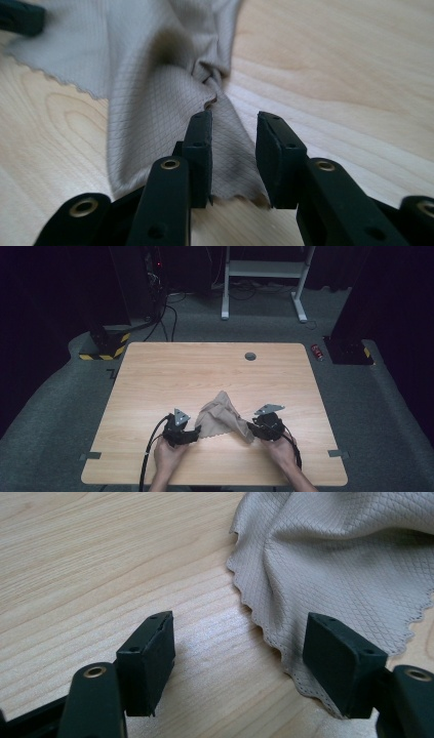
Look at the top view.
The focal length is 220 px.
Input: Depth reading at the cloth at (x=154, y=127)? Don't use digits.
Output: five inches
Input: Tell me the distance between pixel (x=423, y=124) and the cloth at (x=154, y=127). Don't use digits.
Output: six inches
Input: What's the range from the camera to pixel (x=423, y=124)? Don't use digits.
Output: five inches
Input: Relative to the camera, is pixel (x=368, y=10) farther off than pixel (x=133, y=195)?
Output: yes
Input: Depth reading at pixel (x=110, y=79)? Don't use digits.
Output: six inches
Input: Camera distance of pixel (x=93, y=182)? Don't use digits.
Output: five inches
Input: How much is the distance from pixel (x=110, y=79) to pixel (x=308, y=215)? Don't use digits.
Output: six inches
